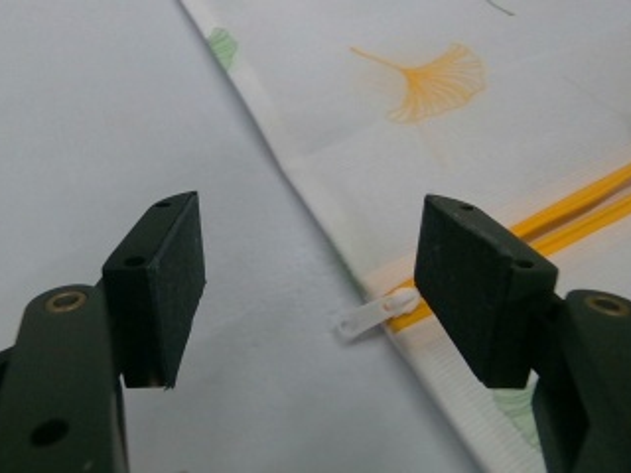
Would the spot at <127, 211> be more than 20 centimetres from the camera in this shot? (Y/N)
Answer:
N
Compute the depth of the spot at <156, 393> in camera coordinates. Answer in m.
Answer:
Approximately 0.133 metres
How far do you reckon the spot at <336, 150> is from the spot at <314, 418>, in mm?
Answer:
Approximately 102 millimetres
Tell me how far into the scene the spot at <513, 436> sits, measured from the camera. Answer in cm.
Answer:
Approximately 13.7 centimetres
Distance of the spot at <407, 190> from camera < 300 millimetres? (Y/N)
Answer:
Y
